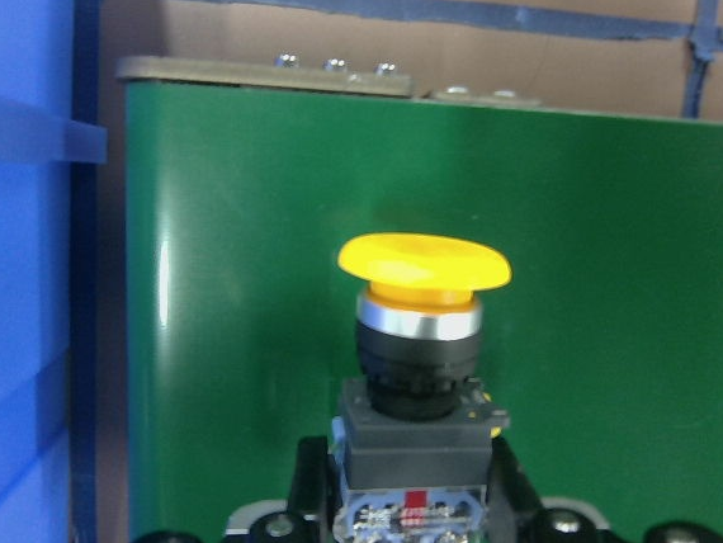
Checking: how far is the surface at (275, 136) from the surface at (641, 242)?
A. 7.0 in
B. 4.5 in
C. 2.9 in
B
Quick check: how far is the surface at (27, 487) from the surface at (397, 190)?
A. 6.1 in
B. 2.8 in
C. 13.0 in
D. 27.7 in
A
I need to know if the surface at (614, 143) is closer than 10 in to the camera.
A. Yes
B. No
A
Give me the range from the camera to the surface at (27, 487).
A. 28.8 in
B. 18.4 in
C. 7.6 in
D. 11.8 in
C
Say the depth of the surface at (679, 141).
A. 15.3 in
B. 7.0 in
B
